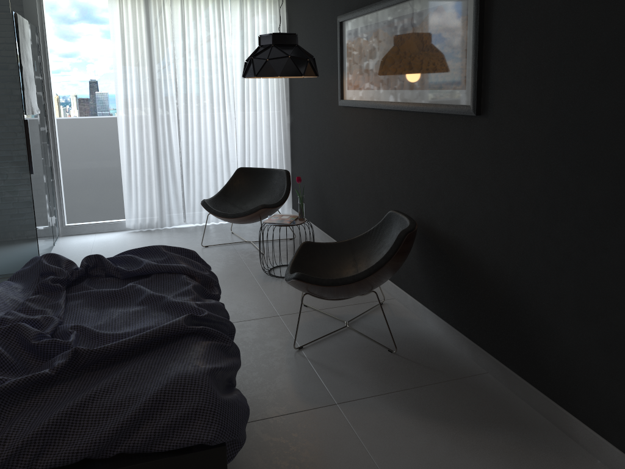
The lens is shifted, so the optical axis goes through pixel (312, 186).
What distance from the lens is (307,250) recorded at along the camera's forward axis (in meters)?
3.62

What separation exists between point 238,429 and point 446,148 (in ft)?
6.29

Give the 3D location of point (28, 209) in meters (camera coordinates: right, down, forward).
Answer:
(-2.31, 0.19, 4.39)

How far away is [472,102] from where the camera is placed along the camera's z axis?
9.04ft

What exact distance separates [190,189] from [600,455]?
4620 mm

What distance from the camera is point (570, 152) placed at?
220 cm

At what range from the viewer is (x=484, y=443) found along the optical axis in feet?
7.48

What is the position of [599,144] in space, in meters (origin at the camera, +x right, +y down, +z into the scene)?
(1.10, -0.16, 2.06)

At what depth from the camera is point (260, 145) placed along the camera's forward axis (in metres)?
6.06

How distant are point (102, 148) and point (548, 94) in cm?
465

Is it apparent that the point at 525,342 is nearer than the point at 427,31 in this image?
Yes

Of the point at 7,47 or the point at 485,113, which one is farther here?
the point at 7,47

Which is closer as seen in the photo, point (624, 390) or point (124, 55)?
point (624, 390)

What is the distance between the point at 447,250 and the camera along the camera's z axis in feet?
10.3

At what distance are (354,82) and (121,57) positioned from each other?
2645mm

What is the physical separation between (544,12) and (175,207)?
14.6ft

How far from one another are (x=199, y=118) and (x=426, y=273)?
3306 millimetres

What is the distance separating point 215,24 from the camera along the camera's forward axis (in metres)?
5.68

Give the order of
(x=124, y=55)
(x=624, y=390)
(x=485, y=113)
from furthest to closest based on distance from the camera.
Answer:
(x=124, y=55) → (x=485, y=113) → (x=624, y=390)

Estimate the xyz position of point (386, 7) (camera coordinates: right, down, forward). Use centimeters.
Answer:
(50, -120, 360)

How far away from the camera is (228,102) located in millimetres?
5864

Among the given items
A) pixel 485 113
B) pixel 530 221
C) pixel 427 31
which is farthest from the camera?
pixel 427 31

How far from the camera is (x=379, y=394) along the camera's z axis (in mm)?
2654
